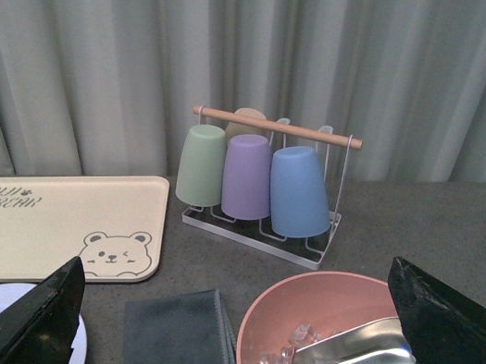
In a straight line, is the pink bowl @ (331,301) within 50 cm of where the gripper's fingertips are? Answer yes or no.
Yes
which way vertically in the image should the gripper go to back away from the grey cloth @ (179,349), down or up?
Up
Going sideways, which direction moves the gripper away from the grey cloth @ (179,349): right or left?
Right
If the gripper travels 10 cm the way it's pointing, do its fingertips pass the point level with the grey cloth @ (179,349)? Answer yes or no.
No
